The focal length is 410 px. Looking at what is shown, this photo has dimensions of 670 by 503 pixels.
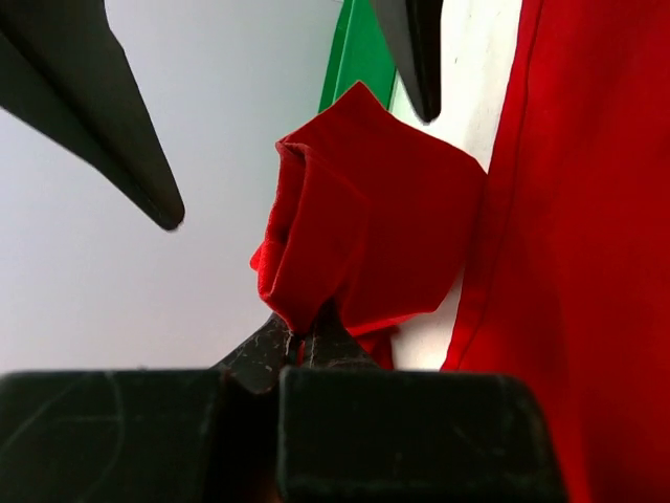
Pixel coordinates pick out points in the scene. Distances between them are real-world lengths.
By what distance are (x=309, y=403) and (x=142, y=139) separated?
115 mm

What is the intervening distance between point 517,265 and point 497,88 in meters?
0.102

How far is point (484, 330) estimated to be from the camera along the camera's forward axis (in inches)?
6.99

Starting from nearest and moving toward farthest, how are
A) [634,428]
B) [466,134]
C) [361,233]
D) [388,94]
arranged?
[634,428]
[361,233]
[466,134]
[388,94]

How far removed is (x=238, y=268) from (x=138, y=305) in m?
0.168

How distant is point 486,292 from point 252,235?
53.6 centimetres

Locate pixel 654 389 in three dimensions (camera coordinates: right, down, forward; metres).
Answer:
(0.080, 0.033, 0.099)

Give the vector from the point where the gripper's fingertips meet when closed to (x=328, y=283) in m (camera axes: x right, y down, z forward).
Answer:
(0.006, -0.008, -0.025)

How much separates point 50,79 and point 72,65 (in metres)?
0.010

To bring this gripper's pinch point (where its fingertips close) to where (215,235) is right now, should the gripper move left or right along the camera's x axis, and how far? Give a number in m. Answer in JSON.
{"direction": "left", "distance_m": 0.177}

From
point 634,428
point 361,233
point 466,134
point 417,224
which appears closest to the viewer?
point 634,428

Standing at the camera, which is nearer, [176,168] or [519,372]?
[519,372]

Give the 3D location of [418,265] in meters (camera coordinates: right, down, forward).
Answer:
(0.039, 0.004, 0.176)

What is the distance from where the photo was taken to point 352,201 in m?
0.132

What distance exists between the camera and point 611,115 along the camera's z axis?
129mm

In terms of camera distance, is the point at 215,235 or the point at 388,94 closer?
the point at 388,94

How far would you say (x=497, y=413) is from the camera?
3.1 centimetres

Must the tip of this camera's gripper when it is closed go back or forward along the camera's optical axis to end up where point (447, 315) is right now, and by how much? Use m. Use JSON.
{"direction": "forward", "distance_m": 0.069}

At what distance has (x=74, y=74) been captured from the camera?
0.099 meters

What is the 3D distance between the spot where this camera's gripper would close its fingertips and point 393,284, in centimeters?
3.9

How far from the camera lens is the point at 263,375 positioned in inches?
2.86

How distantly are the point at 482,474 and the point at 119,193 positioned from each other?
706mm

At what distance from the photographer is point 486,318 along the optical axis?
17.7 centimetres

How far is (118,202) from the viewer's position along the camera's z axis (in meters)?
0.641

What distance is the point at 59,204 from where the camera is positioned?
0.627 m

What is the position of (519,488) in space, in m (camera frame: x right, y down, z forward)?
(0.013, 0.016, 0.028)

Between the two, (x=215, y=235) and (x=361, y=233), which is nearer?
(x=361, y=233)
